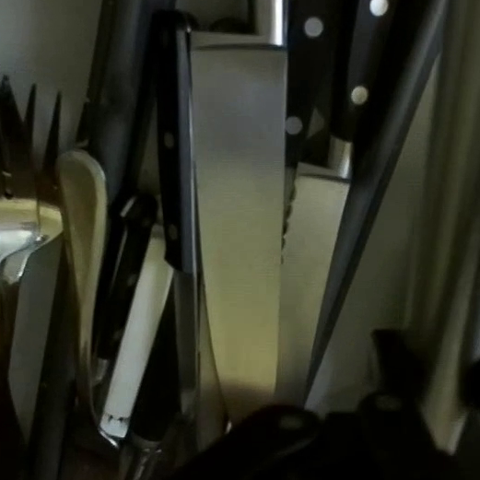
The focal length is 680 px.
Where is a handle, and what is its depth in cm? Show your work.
Pixel: (173, 23)
Opposite edges: (171, 11), (178, 270)
Size in pixels = √((178 - 171)² + (270 - 11)²) = 259 px
Real size ≈ 10.4 cm
Distance = focal length · real size / size in pixels = 680 · 10.4 / 259 = 27.3 cm
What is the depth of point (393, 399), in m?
0.128
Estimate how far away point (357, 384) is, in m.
0.346
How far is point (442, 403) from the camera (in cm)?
16.6
